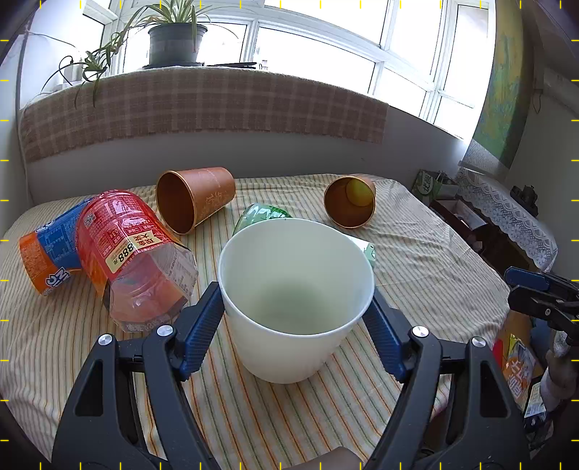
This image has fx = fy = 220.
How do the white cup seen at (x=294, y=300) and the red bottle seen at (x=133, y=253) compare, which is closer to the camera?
The red bottle

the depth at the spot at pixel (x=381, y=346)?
3.1 inches

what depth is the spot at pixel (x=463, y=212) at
30.0 inches

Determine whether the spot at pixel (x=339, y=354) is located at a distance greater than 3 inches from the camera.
Yes

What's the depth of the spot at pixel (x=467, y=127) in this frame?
50.1 inches

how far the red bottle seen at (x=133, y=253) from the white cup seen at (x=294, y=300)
4.3 inches

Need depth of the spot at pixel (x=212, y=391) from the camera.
4.6 inches

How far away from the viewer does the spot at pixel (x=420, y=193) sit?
30.0 inches

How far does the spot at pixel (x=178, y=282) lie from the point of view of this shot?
5.8 inches

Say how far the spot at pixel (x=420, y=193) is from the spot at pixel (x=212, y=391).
35.1 inches

